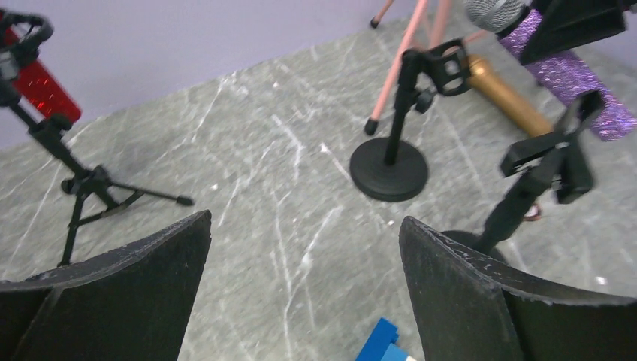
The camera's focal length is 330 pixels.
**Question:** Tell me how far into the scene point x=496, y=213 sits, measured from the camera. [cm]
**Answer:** 28.0cm.

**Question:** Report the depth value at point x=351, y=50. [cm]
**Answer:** 68.6cm.

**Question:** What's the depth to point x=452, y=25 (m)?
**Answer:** 0.728m.

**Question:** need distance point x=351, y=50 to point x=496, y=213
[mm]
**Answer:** 515mm.

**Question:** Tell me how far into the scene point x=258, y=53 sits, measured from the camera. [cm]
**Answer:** 66.5cm.

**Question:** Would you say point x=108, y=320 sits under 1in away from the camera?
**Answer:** No.

